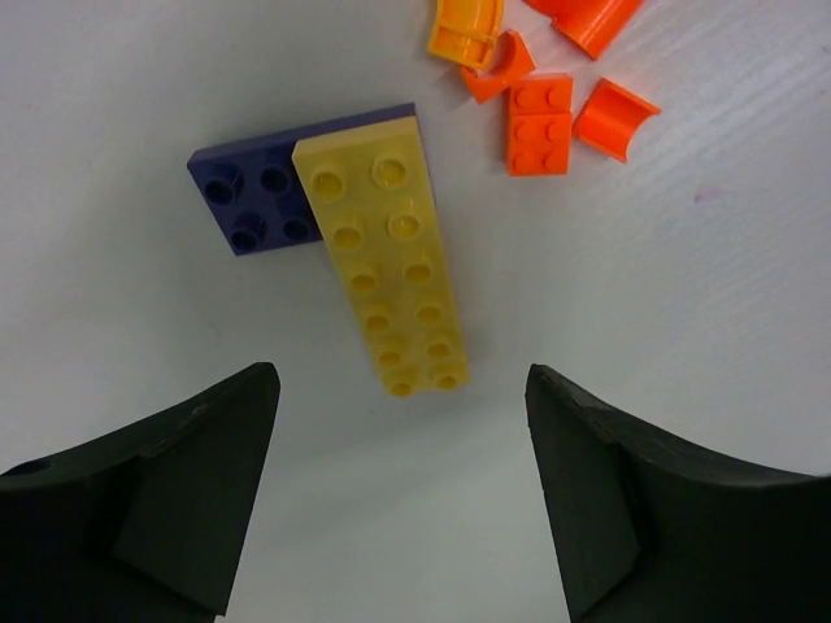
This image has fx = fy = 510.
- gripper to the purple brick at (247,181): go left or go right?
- left
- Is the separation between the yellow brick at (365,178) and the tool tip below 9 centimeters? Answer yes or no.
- yes
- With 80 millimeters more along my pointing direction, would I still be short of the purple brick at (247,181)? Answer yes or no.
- no
